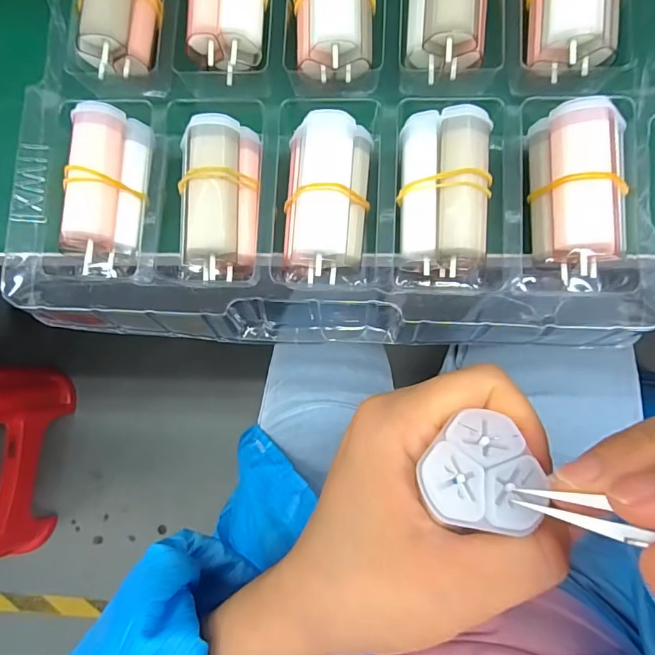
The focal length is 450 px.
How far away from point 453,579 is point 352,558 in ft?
0.10

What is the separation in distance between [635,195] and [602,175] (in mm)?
22

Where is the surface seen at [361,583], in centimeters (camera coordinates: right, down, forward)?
(1.0, 7.9, 13.9)

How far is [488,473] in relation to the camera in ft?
0.45

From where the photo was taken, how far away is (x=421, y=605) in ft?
0.43

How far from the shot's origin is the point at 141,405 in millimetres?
926

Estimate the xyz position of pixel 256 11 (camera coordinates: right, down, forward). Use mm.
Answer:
(-34, -149, 209)

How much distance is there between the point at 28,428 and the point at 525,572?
0.91 meters

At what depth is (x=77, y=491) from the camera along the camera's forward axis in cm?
90.3

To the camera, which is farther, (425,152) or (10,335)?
(10,335)

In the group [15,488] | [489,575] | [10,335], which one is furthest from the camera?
[10,335]

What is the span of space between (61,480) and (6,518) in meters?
0.14

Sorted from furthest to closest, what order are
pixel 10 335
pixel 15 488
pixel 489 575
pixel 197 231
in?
pixel 10 335 → pixel 15 488 → pixel 197 231 → pixel 489 575

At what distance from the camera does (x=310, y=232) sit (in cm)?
19.4

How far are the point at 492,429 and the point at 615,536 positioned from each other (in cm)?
4.2

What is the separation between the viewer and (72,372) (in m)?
0.93

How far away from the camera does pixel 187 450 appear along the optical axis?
3.069 feet

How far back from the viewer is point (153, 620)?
0.18 m

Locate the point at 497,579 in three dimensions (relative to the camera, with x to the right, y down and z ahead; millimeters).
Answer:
(49, 72, 131)

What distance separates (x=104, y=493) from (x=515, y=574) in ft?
3.17

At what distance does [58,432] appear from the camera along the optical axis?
3.010ft

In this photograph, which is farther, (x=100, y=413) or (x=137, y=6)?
(x=100, y=413)
